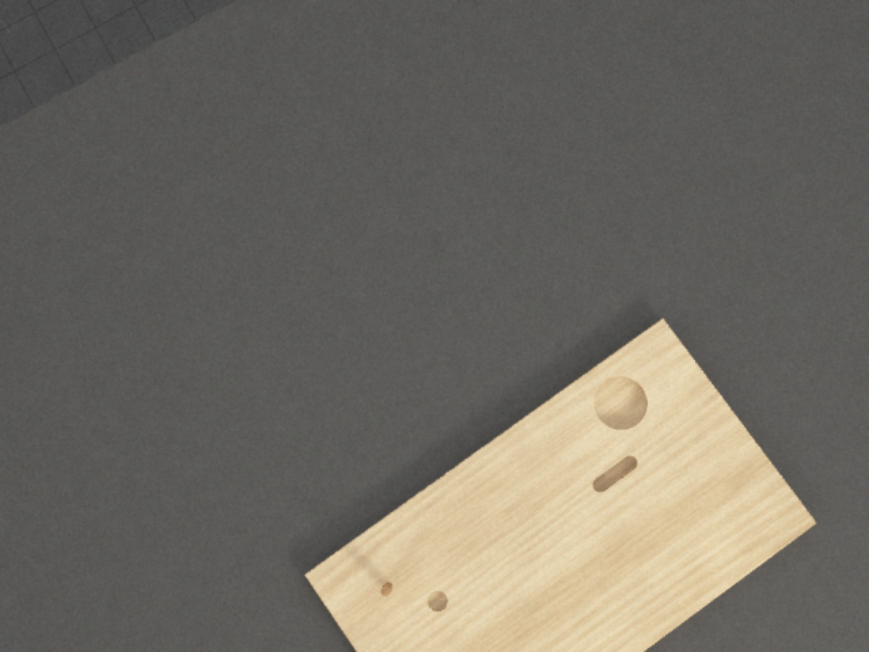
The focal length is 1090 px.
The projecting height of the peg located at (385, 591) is 2 centimeters.
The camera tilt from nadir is 9°.
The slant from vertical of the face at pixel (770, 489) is 90°.
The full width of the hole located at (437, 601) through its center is 1 centimeter.
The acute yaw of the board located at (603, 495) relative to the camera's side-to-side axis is 35°.
